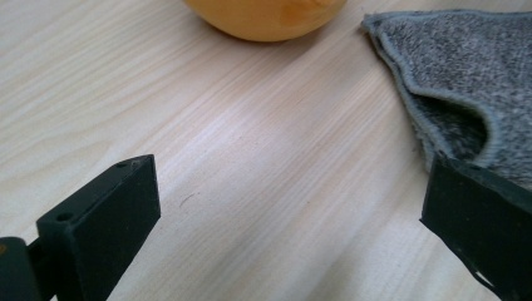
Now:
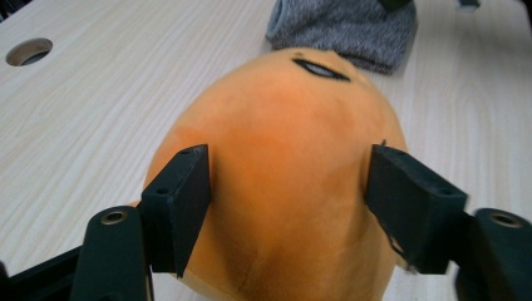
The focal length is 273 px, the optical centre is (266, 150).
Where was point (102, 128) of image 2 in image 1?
out of view
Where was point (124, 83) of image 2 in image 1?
out of view
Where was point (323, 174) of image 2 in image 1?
out of view
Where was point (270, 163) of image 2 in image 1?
out of view
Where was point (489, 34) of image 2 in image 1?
out of view
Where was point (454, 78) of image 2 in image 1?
out of view
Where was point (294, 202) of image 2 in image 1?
out of view
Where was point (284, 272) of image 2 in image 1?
out of view
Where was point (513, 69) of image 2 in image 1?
out of view
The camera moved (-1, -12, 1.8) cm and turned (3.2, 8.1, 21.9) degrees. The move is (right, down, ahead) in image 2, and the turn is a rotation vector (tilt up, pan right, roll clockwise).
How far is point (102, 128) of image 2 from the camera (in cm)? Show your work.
Same point in image 1: out of view, so can't triangulate
Depth by eye: about 24.2 cm
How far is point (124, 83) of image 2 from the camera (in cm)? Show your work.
Same point in image 1: out of view, so can't triangulate
Depth by eye: about 27.2 cm
